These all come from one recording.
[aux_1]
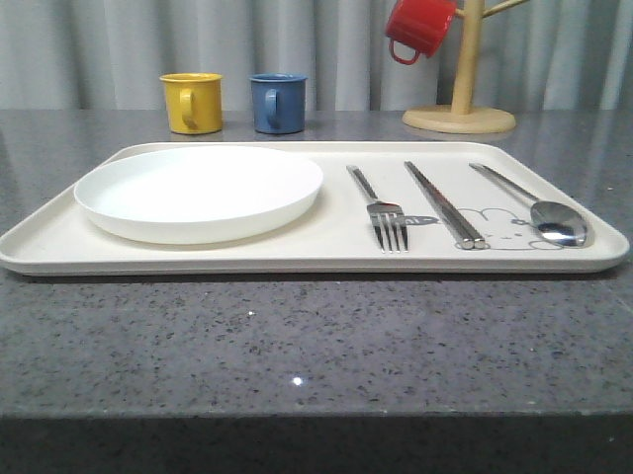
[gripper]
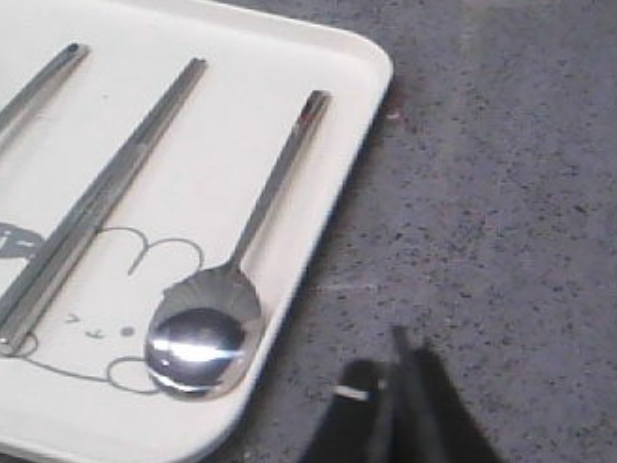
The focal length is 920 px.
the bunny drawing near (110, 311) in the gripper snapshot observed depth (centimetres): 33.2
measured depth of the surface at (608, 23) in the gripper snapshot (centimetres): 51.2
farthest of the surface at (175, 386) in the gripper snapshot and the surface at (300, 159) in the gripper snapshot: surface at (300, 159) in the gripper snapshot
